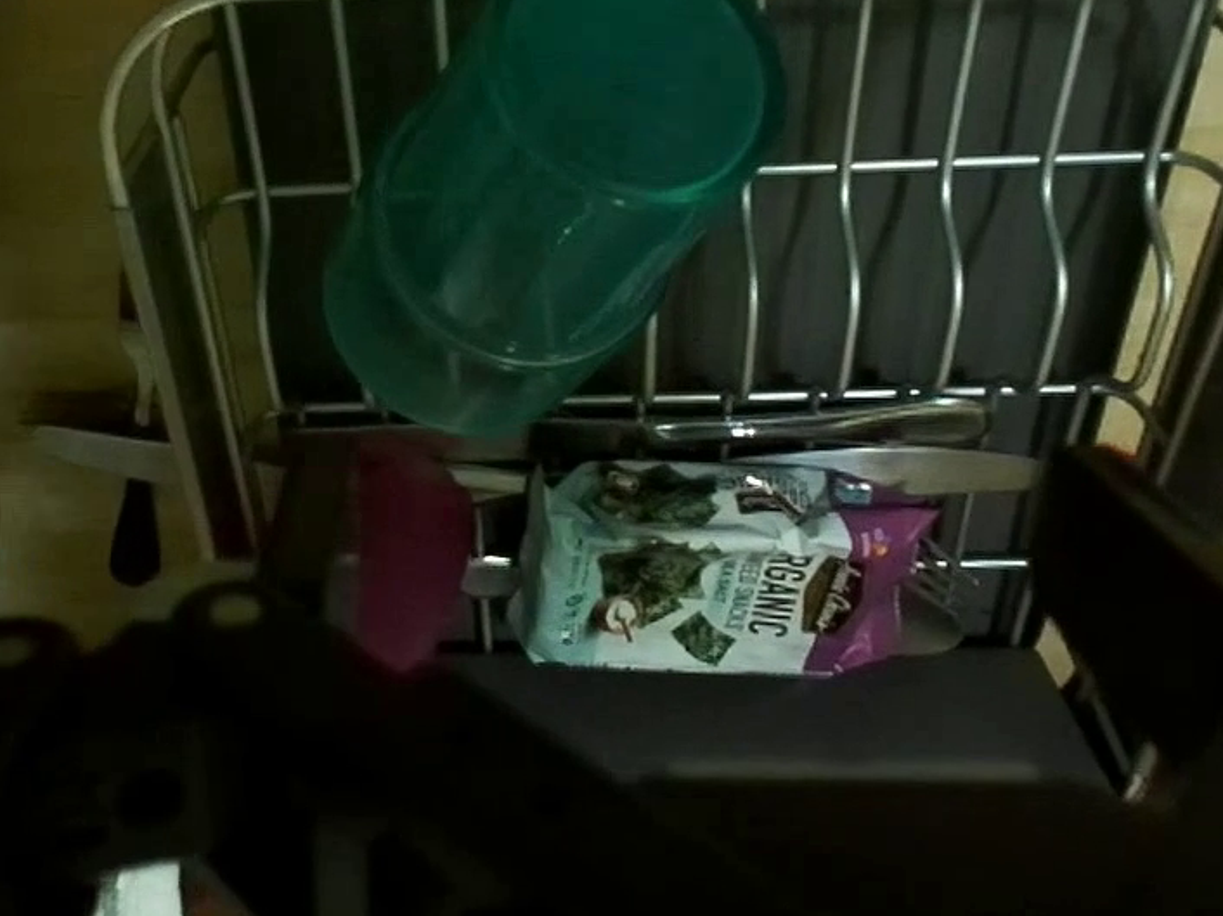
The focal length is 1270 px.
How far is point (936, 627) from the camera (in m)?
0.486
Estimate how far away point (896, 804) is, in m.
0.093
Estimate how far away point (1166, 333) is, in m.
0.432
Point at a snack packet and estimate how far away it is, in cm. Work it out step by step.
Position in the image: (716, 568)
Edges: (522, 558), (908, 577)
Size in the image = sqrt((908 - 522)^2 + (577 - 558)^2) = 386 px
True size ≈ 13.6 cm
Depth = focal length * true size / size in the image = 1270 * 13.6 / 386 = 44.7 cm
